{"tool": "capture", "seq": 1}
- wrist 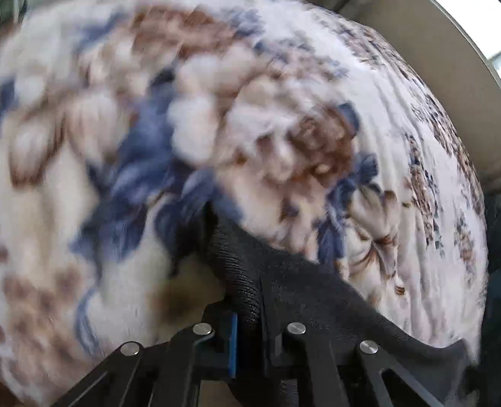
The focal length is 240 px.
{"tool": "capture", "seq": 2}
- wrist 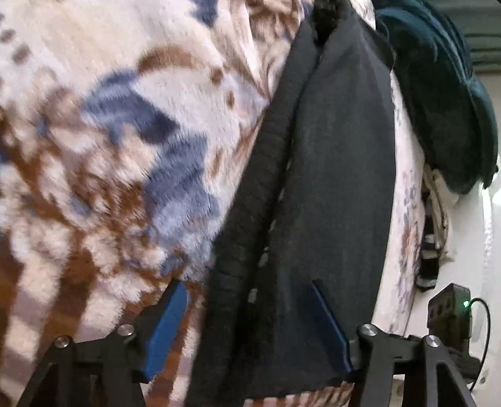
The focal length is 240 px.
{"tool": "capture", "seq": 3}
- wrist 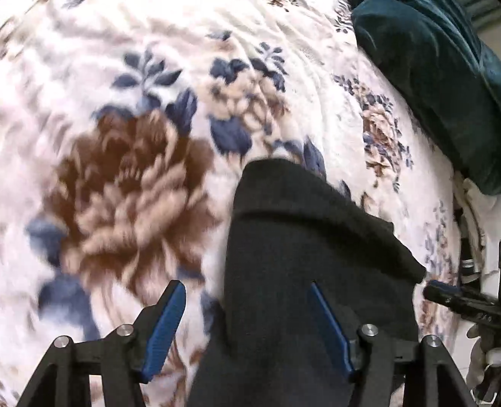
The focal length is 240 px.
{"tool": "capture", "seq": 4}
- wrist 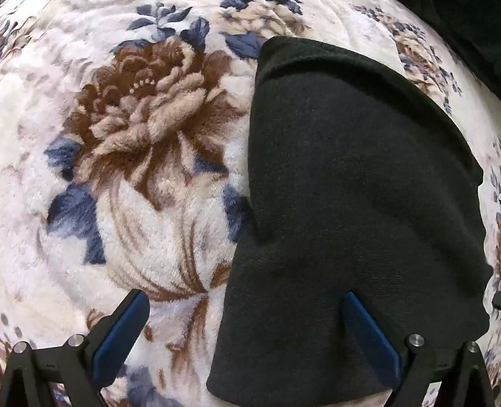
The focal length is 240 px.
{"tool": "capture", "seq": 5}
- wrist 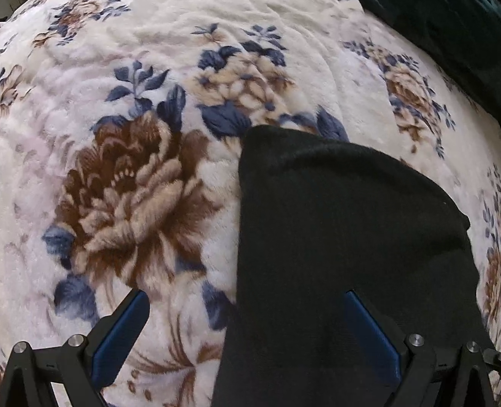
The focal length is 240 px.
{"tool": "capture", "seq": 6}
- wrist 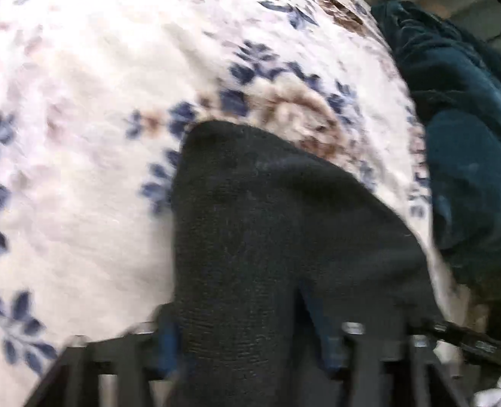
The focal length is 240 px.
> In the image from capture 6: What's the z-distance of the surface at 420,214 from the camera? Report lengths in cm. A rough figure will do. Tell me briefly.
Its depth is about 26 centimeters.
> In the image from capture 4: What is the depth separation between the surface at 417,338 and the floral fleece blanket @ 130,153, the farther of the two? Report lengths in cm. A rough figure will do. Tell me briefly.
I'd say 8 centimeters.
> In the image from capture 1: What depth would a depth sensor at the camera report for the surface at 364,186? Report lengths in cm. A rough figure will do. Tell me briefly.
It's about 21 centimeters away.
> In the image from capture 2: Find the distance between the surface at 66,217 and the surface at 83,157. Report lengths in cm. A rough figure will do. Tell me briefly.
Roughly 3 centimeters in a straight line.
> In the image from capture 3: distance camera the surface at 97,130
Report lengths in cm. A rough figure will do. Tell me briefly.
Estimated at 15 centimeters.
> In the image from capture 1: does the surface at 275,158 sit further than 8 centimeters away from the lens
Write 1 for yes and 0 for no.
1
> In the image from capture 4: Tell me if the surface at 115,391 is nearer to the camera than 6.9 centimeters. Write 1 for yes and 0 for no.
0
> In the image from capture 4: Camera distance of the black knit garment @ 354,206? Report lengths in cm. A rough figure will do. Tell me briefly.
Depth: 13 centimeters.
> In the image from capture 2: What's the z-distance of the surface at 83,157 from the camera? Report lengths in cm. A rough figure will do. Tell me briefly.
About 9 centimeters from the camera.
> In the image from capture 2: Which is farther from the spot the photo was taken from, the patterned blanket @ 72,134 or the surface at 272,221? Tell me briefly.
The surface at 272,221 is further.
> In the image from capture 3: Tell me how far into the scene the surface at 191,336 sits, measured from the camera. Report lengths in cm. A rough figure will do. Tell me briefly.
Its depth is about 15 centimeters.
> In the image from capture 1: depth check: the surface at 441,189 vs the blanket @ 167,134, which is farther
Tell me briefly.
It's the surface at 441,189.
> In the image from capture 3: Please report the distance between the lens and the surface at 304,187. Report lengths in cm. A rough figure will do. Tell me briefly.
I'd say 19 centimeters.
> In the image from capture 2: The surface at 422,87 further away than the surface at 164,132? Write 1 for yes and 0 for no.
1
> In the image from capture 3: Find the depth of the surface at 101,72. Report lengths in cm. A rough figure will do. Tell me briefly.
It's about 16 centimeters away.
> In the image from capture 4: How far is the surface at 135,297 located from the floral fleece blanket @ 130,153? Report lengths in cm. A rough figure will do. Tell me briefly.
It's about 9 centimeters.
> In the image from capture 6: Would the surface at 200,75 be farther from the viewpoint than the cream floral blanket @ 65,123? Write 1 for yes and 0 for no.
1
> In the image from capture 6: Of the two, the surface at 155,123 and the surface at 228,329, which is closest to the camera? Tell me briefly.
The surface at 228,329, it seems.
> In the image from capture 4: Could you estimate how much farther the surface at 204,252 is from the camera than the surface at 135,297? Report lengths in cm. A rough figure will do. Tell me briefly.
by 4 centimeters
